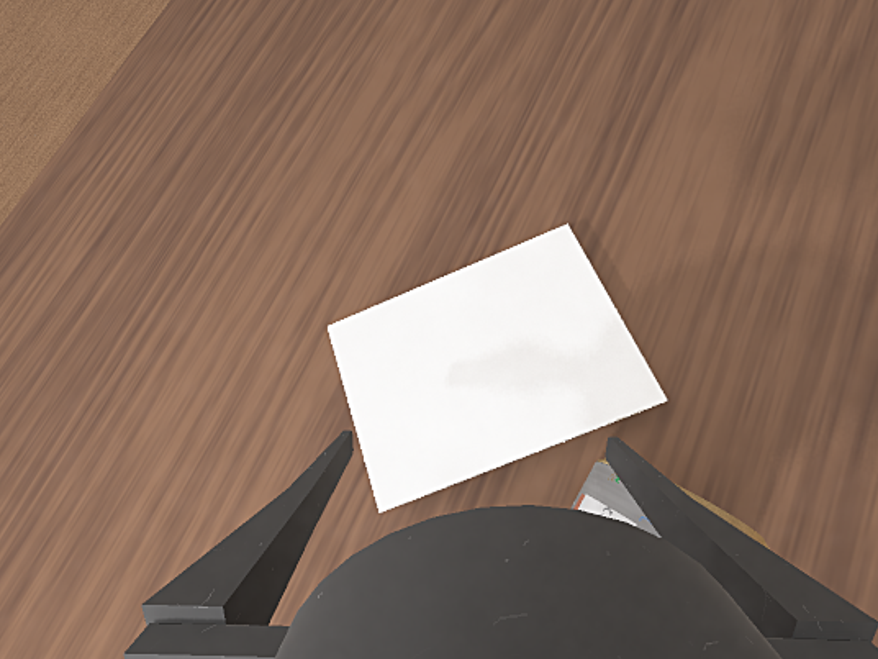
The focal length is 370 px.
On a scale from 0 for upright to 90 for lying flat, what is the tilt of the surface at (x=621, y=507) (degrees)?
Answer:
46
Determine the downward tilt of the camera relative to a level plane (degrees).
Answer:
66
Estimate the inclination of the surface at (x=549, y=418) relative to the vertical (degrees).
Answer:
90
